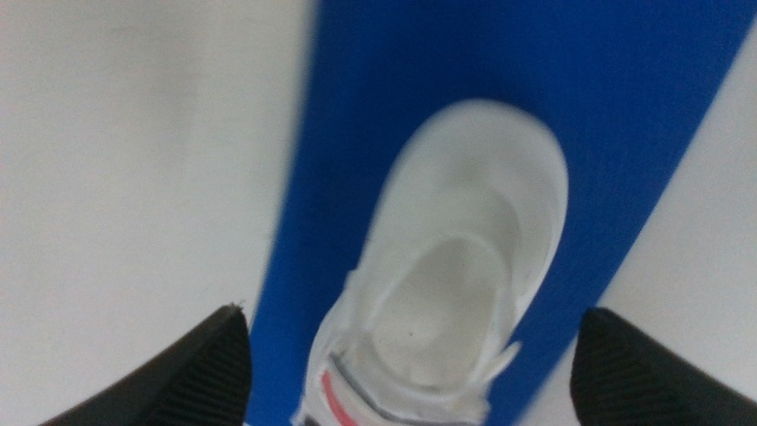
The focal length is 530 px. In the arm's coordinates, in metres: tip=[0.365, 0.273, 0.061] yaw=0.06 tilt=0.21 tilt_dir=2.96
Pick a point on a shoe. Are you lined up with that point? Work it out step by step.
Shoe: at (455, 266)
Spot straight below the gripper: (430, 272)
Gap right in the image ≈ 0.008 m
Gap up in the image ≈ 0.003 m
Image right, in the arm's axes = (cos(yaw), sin(yaw)) = (cos(0.06), sin(0.06)) = (0.998, 0.060)
Image up, in the arm's axes = (-sin(yaw), cos(yaw)) = (-0.060, 0.998)
Move = gap right · image right + gap up · image up = 0.008 · (0.998, 0.060) + 0.003 · (-0.060, 0.998) = (0.008, 0.003) m
New position = tip + move = (0.365, 0.273) + (0.008, 0.003) = (0.373, 0.276) m
Distance to move = √(0.008² + 0.003²) = 0.009 m
Lined up (within 0.02 m)? 0.009 < 0.02, so yes
